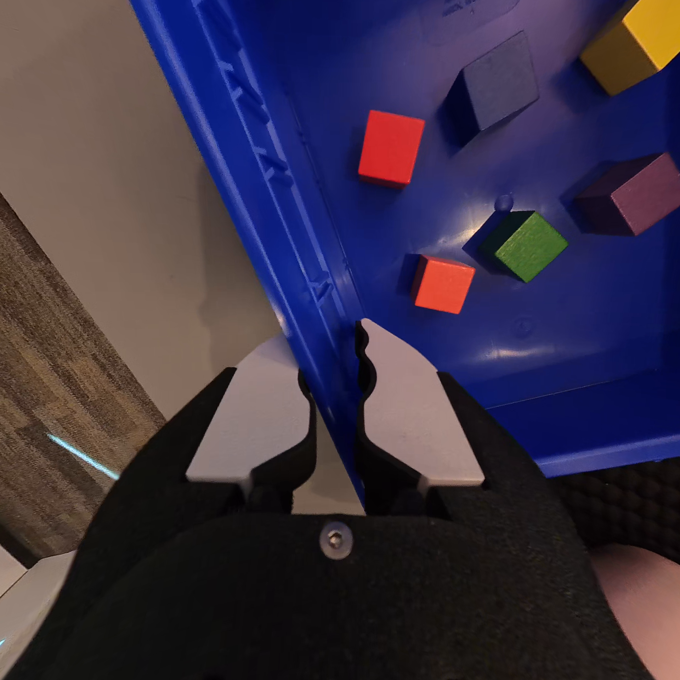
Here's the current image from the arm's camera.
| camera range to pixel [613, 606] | 18.6 cm. |
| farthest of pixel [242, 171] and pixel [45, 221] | Pixel [45, 221]. |
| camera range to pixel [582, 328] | 17.7 cm. |
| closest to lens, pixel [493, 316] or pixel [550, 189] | Pixel [550, 189]. |
